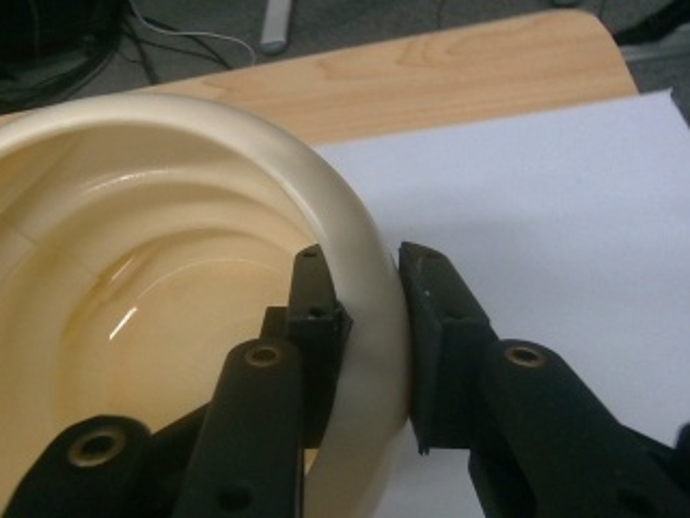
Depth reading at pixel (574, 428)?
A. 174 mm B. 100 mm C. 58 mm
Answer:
C. 58 mm
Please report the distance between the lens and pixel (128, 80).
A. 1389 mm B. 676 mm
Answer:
A. 1389 mm
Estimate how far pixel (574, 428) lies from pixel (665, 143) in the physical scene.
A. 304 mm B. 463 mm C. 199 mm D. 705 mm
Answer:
C. 199 mm
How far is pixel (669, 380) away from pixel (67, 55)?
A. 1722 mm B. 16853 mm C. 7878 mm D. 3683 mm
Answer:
A. 1722 mm
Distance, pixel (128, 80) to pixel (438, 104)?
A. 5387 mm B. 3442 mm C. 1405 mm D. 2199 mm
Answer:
C. 1405 mm
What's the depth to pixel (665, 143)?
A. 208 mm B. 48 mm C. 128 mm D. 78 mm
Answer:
A. 208 mm
